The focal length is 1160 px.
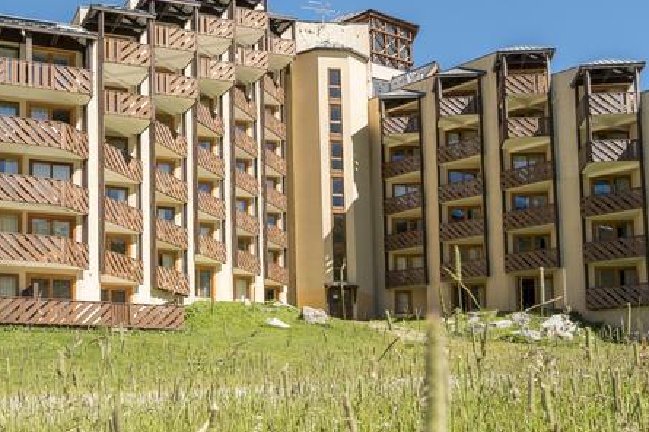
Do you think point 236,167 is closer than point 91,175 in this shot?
No

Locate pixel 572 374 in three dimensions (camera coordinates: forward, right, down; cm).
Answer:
(726, 148, 95)

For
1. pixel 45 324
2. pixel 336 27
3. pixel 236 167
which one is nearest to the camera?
pixel 45 324

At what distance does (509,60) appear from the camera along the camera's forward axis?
199ft

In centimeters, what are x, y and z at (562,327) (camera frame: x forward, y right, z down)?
(4801, 939, 441)

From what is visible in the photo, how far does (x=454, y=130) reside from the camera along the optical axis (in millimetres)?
63067

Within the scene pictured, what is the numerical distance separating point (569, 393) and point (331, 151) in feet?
182

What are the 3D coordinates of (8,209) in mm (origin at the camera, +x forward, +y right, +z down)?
(43546, -12108, -227)

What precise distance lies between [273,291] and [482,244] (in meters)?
10.8

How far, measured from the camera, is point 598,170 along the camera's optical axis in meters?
57.5

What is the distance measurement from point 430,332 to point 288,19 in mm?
62278

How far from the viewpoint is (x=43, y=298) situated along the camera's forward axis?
138ft

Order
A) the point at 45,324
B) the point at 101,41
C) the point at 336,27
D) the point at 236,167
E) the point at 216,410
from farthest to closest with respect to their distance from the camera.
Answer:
the point at 336,27
the point at 236,167
the point at 101,41
the point at 45,324
the point at 216,410

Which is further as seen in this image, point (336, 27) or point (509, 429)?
point (336, 27)

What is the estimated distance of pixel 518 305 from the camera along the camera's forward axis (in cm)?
5903

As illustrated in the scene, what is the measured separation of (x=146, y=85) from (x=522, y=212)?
21.0 metres

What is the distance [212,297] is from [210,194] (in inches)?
191

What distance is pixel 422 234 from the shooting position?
62.1 m

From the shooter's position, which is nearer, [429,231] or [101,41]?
[101,41]

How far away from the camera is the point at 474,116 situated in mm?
61401

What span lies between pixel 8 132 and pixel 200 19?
14.8 m

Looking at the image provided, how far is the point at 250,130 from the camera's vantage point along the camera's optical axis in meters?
58.7

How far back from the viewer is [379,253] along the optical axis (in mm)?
63518
